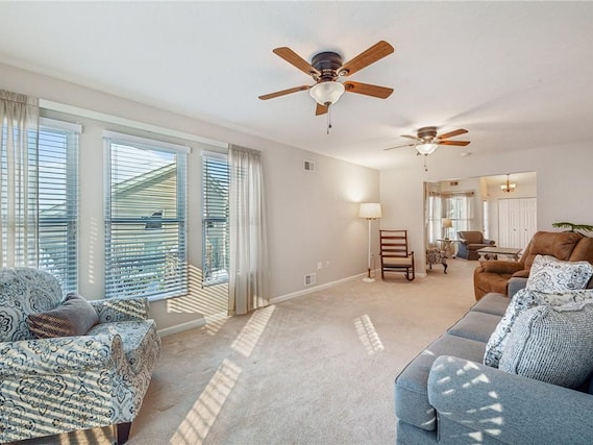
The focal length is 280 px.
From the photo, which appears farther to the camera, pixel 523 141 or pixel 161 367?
pixel 523 141

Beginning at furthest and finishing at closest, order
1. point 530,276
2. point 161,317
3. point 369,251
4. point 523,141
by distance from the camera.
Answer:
1. point 369,251
2. point 523,141
3. point 161,317
4. point 530,276

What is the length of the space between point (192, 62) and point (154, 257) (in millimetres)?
1919

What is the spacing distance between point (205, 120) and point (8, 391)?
2858 millimetres

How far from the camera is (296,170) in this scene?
4495mm

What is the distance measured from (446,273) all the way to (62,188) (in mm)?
6888

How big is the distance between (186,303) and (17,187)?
71.8 inches

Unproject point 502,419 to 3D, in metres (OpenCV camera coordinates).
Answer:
(0.73, 0.70, 1.03)

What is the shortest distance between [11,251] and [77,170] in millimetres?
803

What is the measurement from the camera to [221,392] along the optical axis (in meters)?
1.97

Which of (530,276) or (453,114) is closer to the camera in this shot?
(530,276)

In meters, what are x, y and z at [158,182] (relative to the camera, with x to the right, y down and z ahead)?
(-1.49, -0.43, 2.94)

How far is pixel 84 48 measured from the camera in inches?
75.1

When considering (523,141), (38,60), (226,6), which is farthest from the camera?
(523,141)

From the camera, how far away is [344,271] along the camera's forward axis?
550cm

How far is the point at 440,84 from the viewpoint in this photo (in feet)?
8.22

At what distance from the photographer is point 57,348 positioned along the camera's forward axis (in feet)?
4.42

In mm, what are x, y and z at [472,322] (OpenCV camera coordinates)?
(1263, 720, 2060)

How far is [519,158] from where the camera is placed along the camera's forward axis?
193 inches

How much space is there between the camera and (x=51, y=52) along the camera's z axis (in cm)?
195

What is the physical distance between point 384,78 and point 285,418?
8.65 ft

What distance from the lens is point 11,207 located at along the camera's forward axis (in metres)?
1.98

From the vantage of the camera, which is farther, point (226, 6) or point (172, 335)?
point (172, 335)
